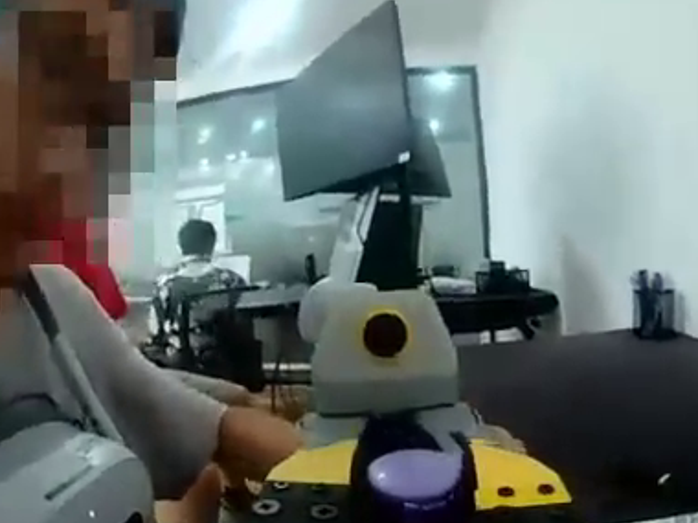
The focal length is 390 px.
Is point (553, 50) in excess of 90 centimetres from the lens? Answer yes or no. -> yes
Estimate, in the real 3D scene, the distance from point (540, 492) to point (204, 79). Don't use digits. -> three hundred twenty-eight centimetres
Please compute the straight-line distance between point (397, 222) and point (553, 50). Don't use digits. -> eighty-eight centimetres
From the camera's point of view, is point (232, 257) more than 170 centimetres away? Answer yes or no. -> yes
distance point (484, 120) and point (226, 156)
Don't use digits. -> one hundred ninety centimetres
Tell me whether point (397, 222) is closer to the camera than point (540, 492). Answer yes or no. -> no
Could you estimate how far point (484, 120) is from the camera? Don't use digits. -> two hundred forty-four centimetres
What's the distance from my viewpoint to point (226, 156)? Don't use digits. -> two hundred eighty-one centimetres
